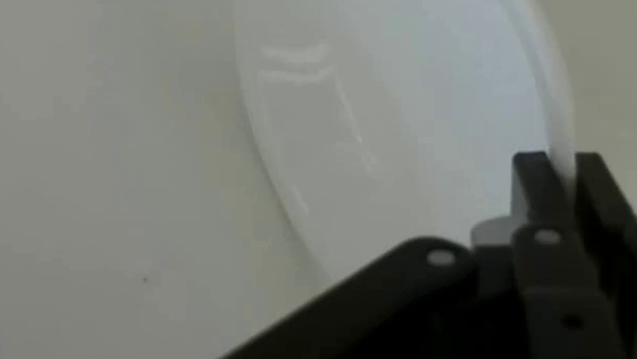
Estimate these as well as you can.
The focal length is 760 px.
Along the camera's viewing axis, the spot at <86, 35> is 0.29 meters out.
From where the picture was taken, the spot at <313, 284> is about 0.30 meters away.
In this image, the depth of the spot at <631, 50> is roughly 0.26 meters.
Comparing the spot at <116, 272> and the spot at <390, 134>, the smaller distance from the camera belongs to the spot at <390, 134>.
The segment joining the spot at <314, 341> and the spot at <390, 134> has a length of 0.11 meters.
Looking at the spot at <314, 341> and the spot at <470, 146>, the one further back is the spot at <470, 146>.
